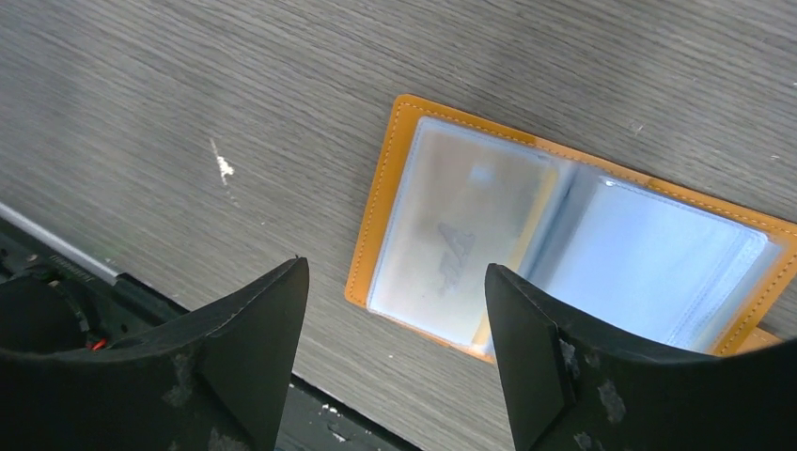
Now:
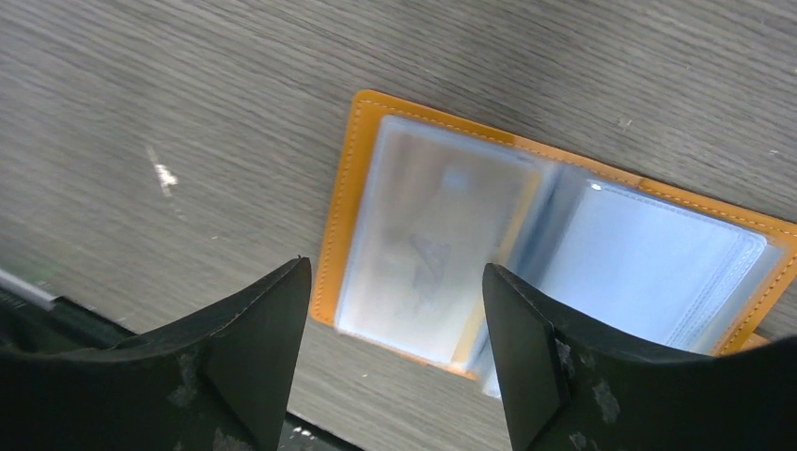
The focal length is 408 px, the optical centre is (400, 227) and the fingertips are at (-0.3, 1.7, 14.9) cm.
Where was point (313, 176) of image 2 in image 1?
[354, 169]
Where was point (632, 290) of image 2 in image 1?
[638, 282]
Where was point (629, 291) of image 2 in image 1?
[635, 283]
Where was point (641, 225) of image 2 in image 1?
[648, 221]
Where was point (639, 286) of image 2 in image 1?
[645, 278]
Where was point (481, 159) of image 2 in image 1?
[505, 157]
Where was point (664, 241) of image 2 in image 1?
[670, 236]
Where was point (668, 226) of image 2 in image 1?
[674, 224]
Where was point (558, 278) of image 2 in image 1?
[570, 270]
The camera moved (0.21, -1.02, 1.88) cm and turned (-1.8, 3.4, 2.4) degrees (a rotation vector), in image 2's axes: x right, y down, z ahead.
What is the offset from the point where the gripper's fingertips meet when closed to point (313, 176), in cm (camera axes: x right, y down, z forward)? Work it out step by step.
Same point in image 1: (354, 169)
Lens distortion: small
With the camera's turn undone = (354, 169) rotated by (1.8, -3.4, -2.4) degrees = (326, 158)
Shift in y = 158 - 176 = -18 px
Pixels from centre = 158 - 227 = -69 px
Depth = (focal length · move down - pixels from centre · move ahead) / shift = (408 · (-1.02) - (-69) · 1.88) / (-18) = (-416.16 - (-129.72)) / (-18) = -286.44 / (-18) = 15.9 cm
Right of the camera = (x - centre x) · depth / focal length = (313 - 400) · 15.9 / 408 = -3.4 cm
Down from the camera = (y - centre y) · depth / focal length = (176 - 227) · 15.9 / 408 = -2.0 cm
Offset = (right, down, depth) - fingertips = (-3.4, -2.0, 15.9) - (-0.3, 1.7, 14.9) = (-3.1, -3.7, 1.0) cm
Would the fingertips close on that exact spot? no
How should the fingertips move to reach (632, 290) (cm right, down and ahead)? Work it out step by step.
Same point in image 1: (638, 282)
Lens distortion: small
With the camera's turn undone = (638, 282) rotated by (1.8, -3.4, -2.4) degrees = (608, 258)
Shift in y = 258 - 290 = -32 px
Pixels from centre = 258 - 227 = 31 px
Depth = (focal length · move down - pixels from centre · move ahead) / shift = (408 · (-1.02) - 31 · 1.88) / (-32) = (-416.16 - 58.28) / (-32) = -474.44 / (-32) = 14.8 cm
Right of the camera = (x - centre x) · depth / focal length = (632 - 400) · 14.8 / 408 = 8.4 cm
Down from the camera = (y - centre y) · depth / focal length = (290 - 227) · 14.8 / 408 = 2.3 cm
Offset = (right, down, depth) - fingertips = (8.4, 2.3, 14.8) - (-0.3, 1.7, 14.9) = (8.7, 0.6, -0.1) cm
Would the fingertips close on that exact spot? no
